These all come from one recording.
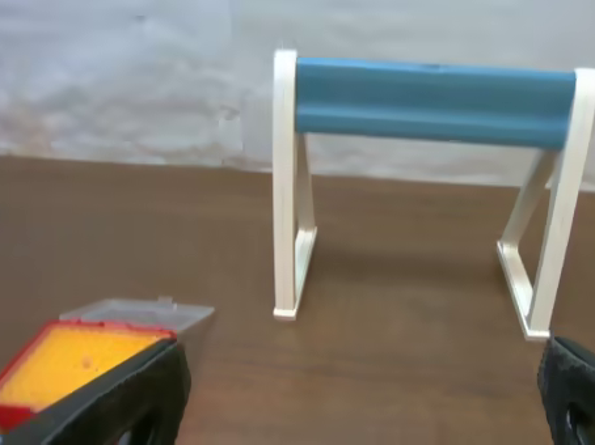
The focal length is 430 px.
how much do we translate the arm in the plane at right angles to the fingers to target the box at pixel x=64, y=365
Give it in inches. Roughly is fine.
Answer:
10 left / 8 down
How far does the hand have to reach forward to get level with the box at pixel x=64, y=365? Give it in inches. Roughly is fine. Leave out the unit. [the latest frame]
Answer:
7
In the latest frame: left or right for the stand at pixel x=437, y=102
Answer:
right
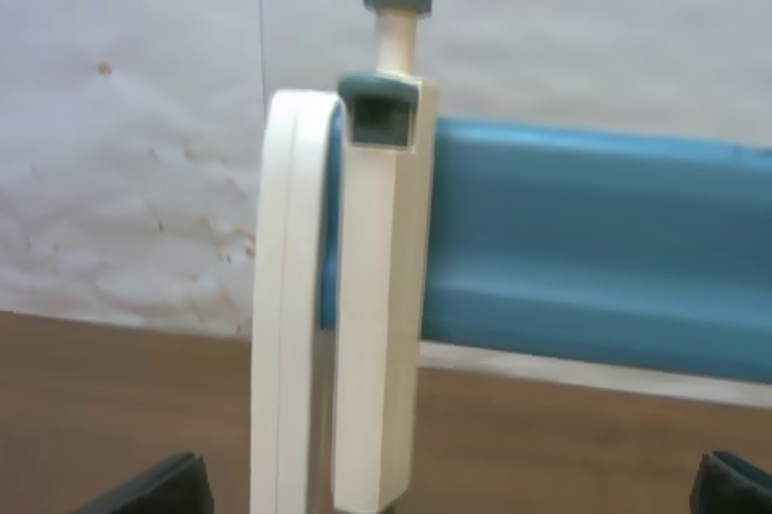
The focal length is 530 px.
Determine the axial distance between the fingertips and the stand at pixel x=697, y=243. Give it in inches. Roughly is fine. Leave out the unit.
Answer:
3
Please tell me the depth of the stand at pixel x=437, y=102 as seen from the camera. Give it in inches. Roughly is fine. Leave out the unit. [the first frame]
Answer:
16
